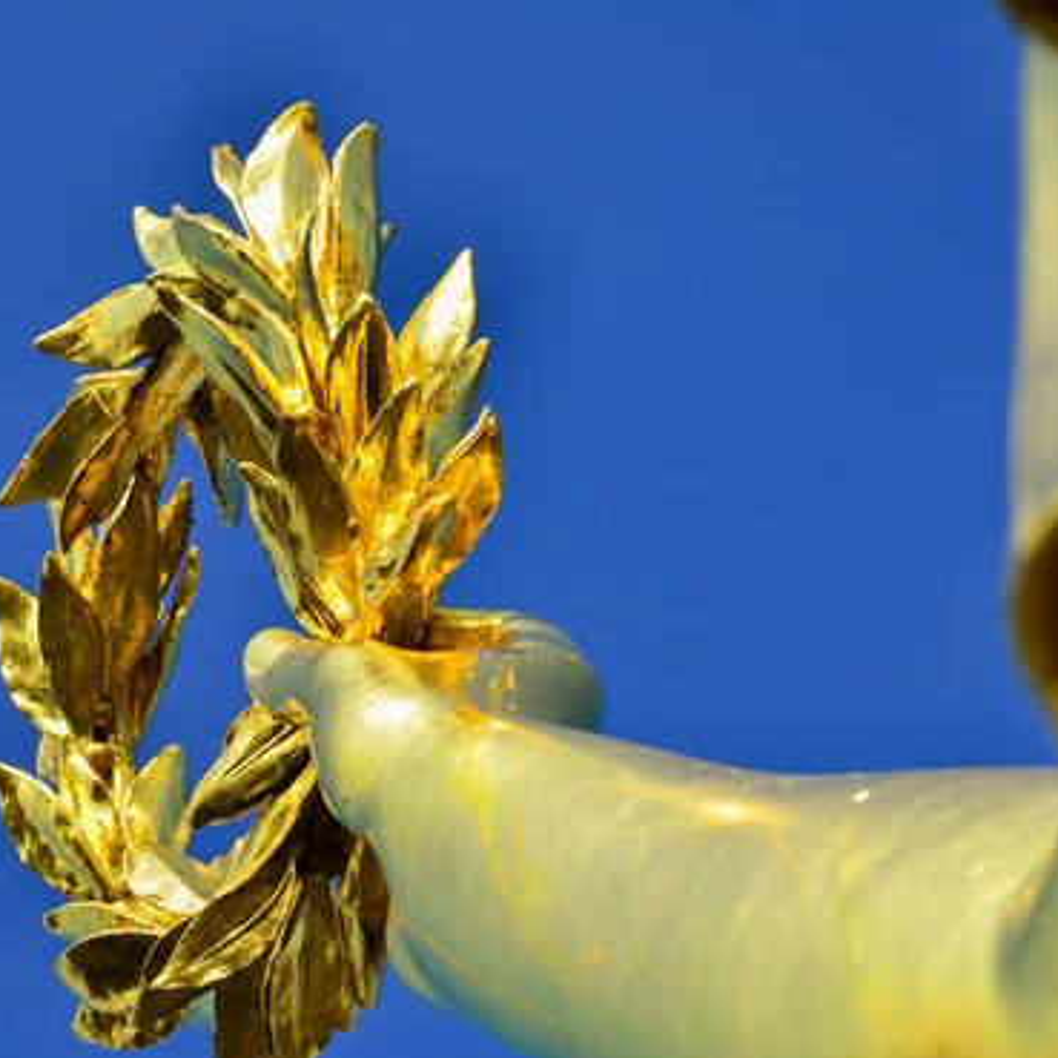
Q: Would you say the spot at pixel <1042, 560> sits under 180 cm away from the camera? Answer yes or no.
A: yes
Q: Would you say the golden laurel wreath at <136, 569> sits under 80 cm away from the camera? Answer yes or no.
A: no
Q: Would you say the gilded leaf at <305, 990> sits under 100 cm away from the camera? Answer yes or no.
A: no
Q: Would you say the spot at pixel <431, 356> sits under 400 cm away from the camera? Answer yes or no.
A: yes
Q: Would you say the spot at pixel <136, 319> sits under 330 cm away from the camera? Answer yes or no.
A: yes
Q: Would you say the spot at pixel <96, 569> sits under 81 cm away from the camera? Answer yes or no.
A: no
